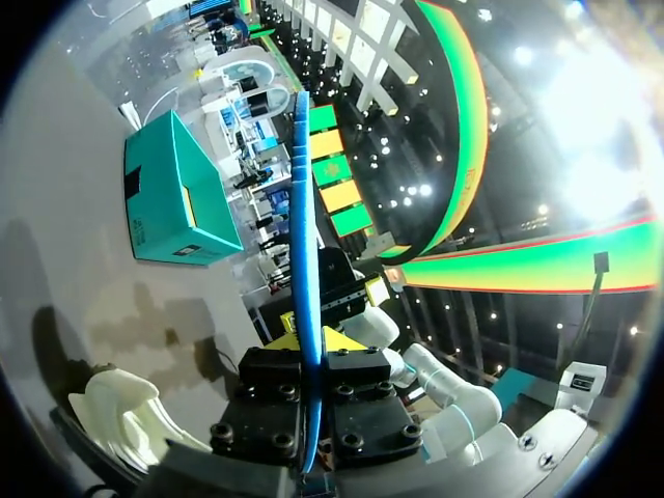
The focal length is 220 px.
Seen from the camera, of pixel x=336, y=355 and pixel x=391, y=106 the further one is pixel x=391, y=106.
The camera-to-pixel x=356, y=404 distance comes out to 0.06 m.
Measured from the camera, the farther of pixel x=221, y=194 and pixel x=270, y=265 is pixel x=270, y=265.
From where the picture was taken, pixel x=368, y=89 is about 5.14 m away.
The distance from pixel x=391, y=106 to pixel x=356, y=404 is 6.49 m.
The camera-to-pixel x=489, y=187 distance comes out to 3.60 m.
